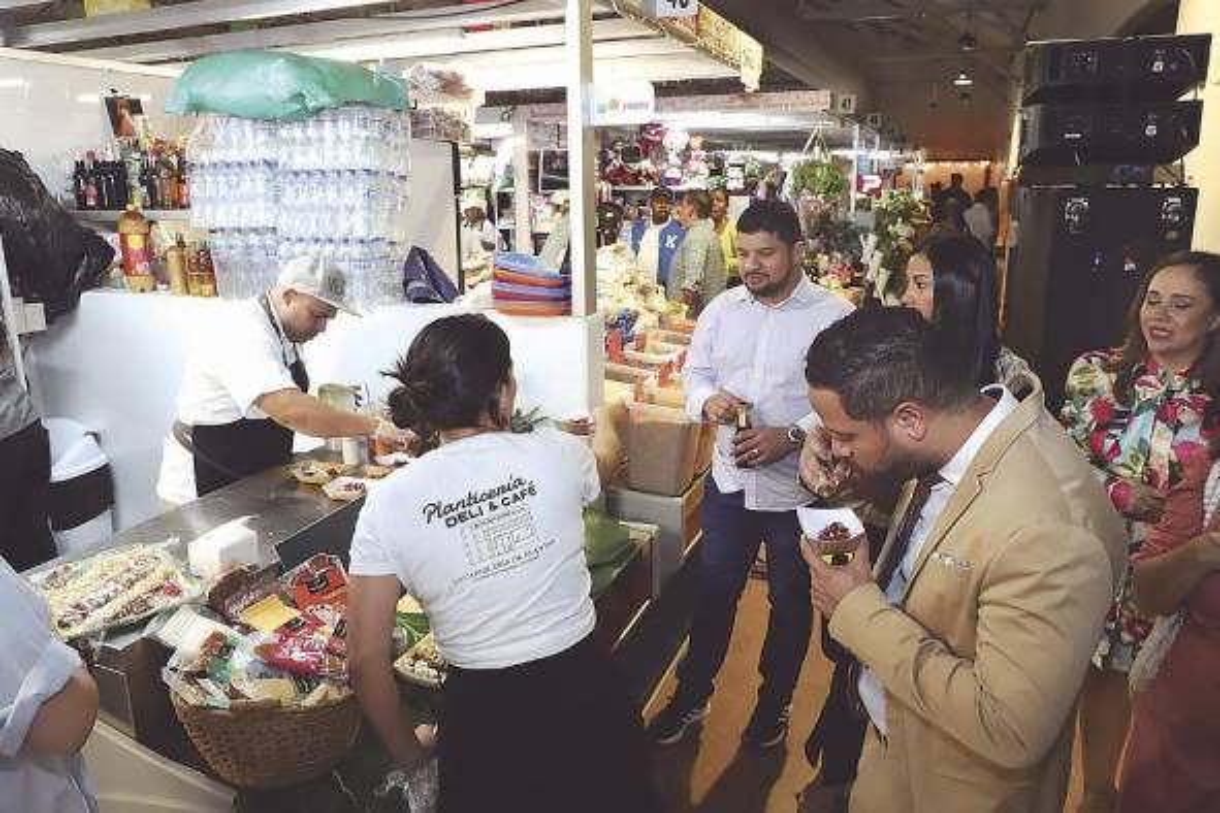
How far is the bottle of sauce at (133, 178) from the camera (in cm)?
405.1
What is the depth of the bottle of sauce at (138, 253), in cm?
397.7
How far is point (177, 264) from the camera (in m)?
3.87
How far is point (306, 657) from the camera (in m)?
1.94
